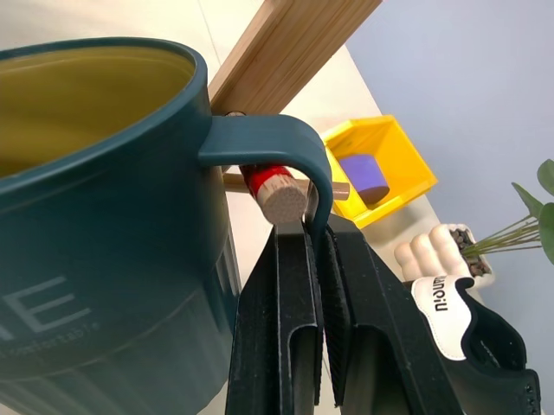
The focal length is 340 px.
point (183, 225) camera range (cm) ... 7
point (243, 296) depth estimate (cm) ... 7
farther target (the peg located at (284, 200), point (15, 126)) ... point (15, 126)
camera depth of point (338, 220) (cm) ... 8
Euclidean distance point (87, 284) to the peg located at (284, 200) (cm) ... 4
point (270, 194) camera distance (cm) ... 7
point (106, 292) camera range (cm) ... 6
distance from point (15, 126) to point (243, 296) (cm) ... 9
